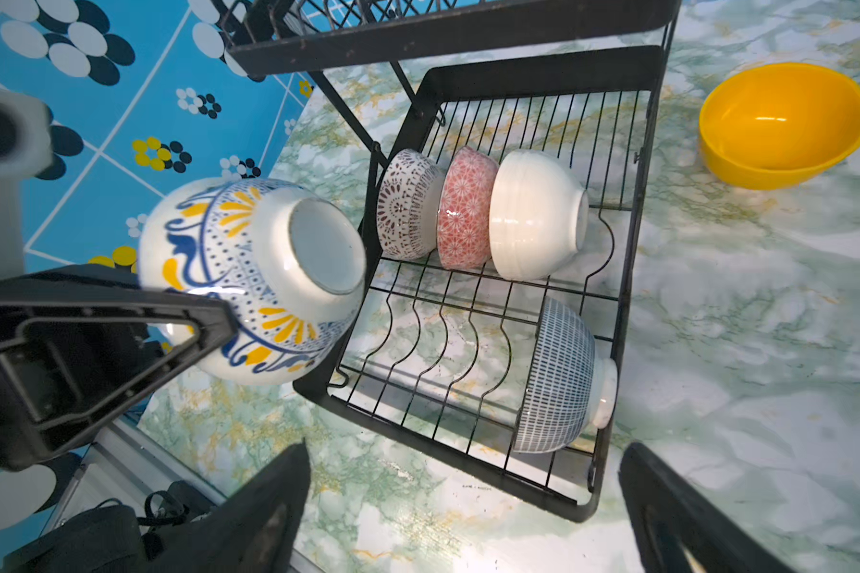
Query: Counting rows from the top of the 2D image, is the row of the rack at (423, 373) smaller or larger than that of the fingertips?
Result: Smaller.
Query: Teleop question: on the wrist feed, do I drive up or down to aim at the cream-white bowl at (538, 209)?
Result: Up.
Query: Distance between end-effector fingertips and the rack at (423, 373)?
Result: ~26.2 cm.
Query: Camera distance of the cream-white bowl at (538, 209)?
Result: ~26.1 cm.
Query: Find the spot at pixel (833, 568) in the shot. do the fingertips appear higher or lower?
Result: Higher.
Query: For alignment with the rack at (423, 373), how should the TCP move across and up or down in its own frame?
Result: Left 3.7 cm and down 15.6 cm.
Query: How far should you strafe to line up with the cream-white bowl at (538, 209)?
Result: Right 6.5 cm.
